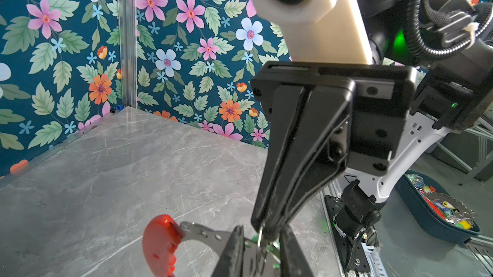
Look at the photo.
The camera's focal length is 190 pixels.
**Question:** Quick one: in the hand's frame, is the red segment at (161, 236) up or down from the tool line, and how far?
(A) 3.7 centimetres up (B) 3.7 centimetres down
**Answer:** (B)

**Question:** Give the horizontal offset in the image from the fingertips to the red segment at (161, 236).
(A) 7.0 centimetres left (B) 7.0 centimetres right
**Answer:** (A)

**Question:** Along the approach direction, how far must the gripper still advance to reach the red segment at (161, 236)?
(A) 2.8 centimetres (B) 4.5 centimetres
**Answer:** (A)

